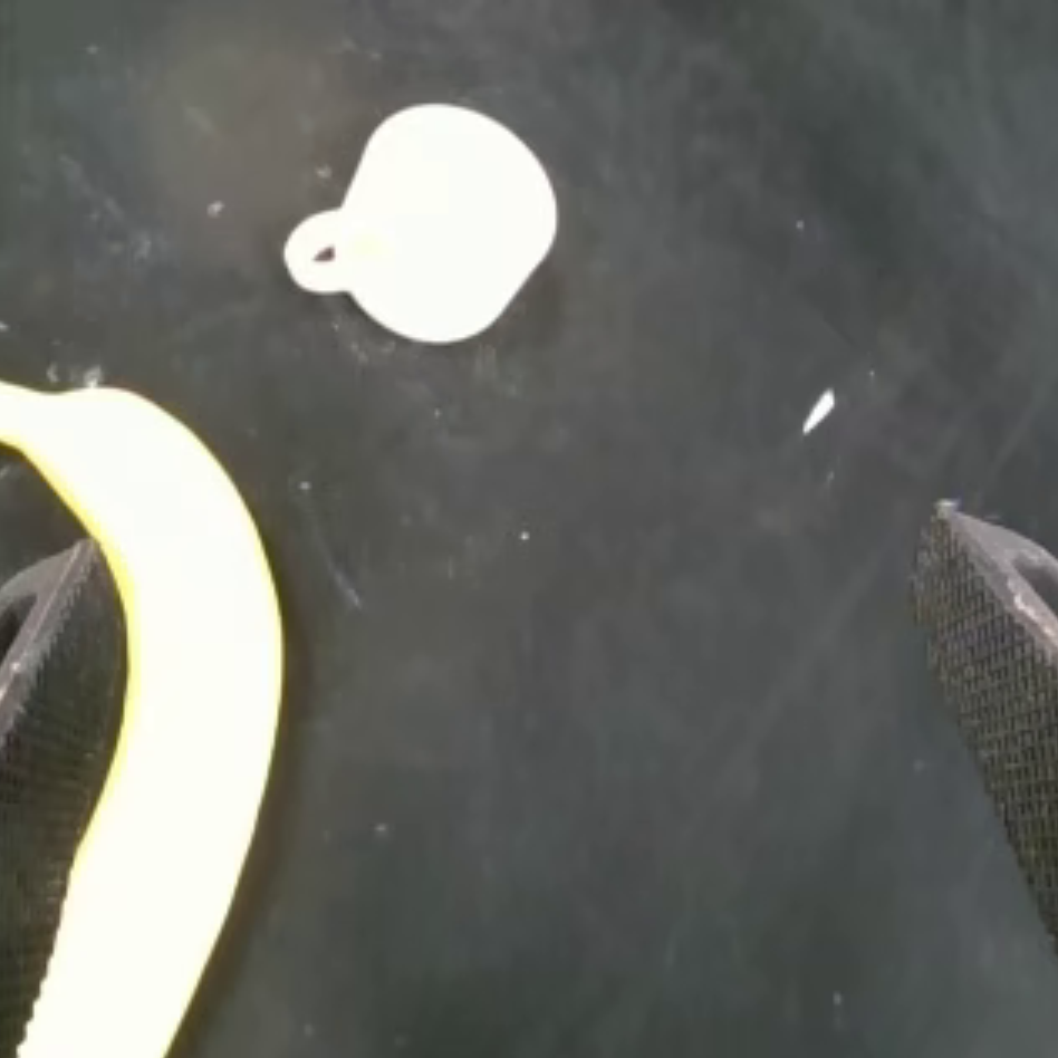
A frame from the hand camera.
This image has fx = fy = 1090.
Question: The banana is the destination. Which way should the small cup be pushed: left or right?
Answer: left

Question: In the camera image, is the small cup up or down from the banana?
Answer: up

Question: Is the small cup wider than what fits between fingers that open to 130 mm? Reply YES or NO.
Answer: NO

